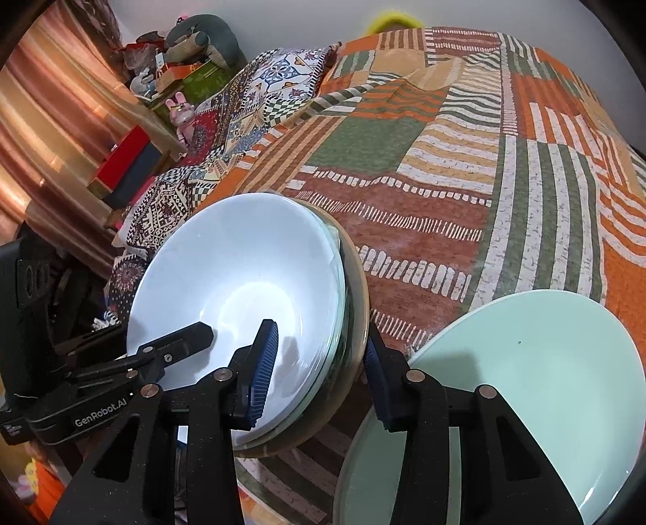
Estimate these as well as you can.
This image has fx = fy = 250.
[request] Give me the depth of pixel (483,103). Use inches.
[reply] 8.0
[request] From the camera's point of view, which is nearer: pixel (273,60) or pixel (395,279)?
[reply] pixel (395,279)
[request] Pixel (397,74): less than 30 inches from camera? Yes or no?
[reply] Yes.
